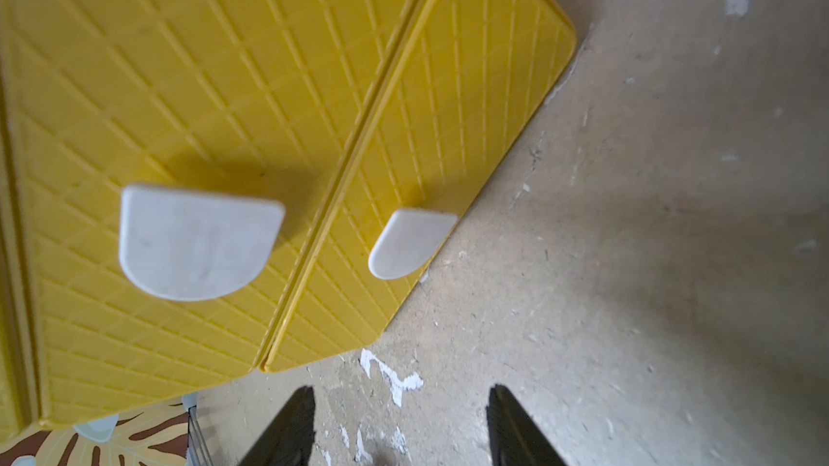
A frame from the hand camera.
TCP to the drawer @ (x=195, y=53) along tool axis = 0.008 meters
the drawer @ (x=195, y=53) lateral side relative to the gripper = Left
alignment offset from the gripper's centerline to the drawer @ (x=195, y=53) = Left: 0.041 meters, up: 0.086 meters
